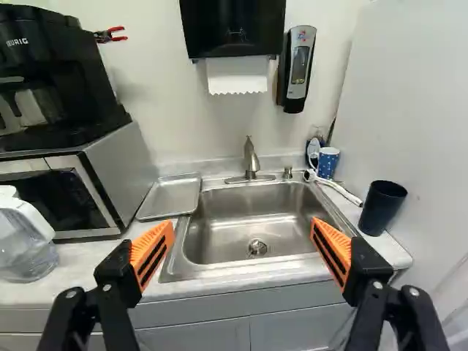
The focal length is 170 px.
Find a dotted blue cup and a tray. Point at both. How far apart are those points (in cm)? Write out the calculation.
Dotted blue cup: at (329, 155), depth ≈ 76.4 cm
Tray: at (172, 195), depth ≈ 80.2 cm
Difference across the image ≈ 72.8 cm
Depth difference = 80.2 − 76.4 = 3.8 cm
Total distance = √(difference across the image² + depth difference²) = √(72.8² + 3.8²) = 72.9 cm
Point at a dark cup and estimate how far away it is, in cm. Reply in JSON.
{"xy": [385, 195], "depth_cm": 46.7}
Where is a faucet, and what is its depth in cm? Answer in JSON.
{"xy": [251, 159], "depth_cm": 79.0}
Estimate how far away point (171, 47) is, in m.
0.651
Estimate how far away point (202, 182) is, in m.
0.888
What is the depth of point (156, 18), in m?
0.600
